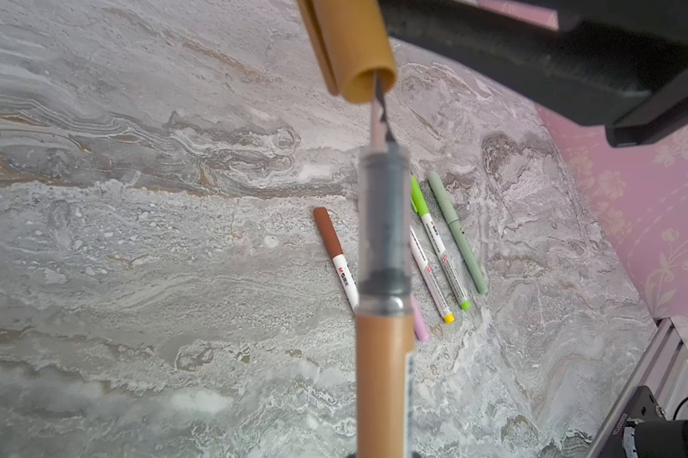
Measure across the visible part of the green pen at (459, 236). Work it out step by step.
Real size ~ 13.9 cm
Opposite edges: (431, 171), (485, 293)
Size in the image = sqrt((485 - 431)**2 + (293 - 171)**2) = 133 px
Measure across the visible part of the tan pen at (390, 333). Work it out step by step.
Real size ~ 1.1 cm
Opposite edges: (356, 333), (413, 333)
Size in the image = 413 - 356 = 57 px
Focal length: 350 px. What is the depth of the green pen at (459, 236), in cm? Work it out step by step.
Depth = focal length * real size / size in the image = 350 * 13.9 / 133 = 36.6 cm
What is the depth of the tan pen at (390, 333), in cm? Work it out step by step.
Depth = focal length * real size / size in the image = 350 * 1.1 / 57 = 6.8 cm
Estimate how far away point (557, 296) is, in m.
0.463
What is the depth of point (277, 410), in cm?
23.3
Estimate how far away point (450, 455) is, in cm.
29.1
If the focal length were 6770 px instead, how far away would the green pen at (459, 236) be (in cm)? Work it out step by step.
Depth = focal length * real size / size in the image = 6770 * 13.9 / 133 = 707.5 cm
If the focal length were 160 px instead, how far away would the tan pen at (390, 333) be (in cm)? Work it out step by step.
Depth = focal length * real size / size in the image = 160 * 1.1 / 57 = 3.1 cm
